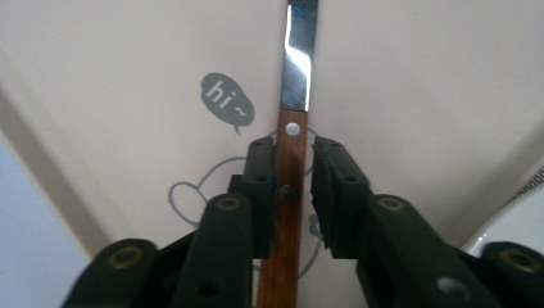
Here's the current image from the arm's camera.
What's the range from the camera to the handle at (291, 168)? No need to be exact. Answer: It's about 10 cm away.
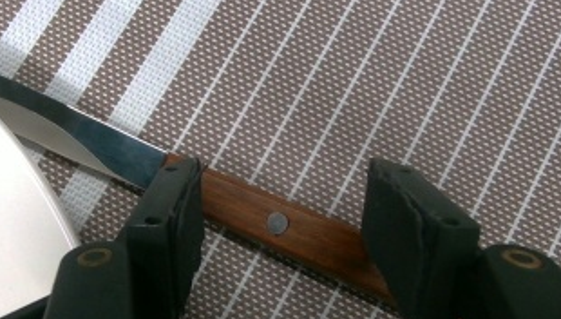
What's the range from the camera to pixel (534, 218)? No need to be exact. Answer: It's about 13 cm away.
